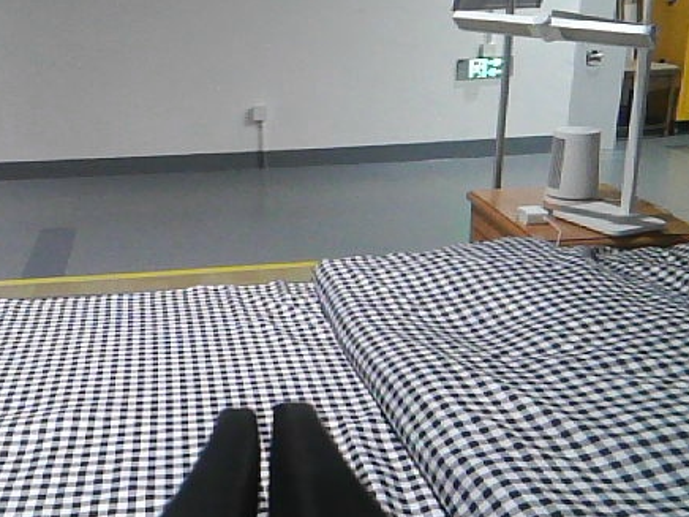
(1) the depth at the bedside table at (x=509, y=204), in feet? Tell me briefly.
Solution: The z-distance from the camera to the bedside table at (x=509, y=204) is 6.7 feet.
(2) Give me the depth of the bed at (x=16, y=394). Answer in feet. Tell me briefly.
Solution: From where the picture was taken, the bed at (x=16, y=394) is about 3.5 feet away.
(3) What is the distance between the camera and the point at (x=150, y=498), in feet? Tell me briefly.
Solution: The z-distance from the camera to the point at (x=150, y=498) is 2.8 feet.
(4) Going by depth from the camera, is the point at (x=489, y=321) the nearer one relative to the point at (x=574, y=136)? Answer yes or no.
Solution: yes
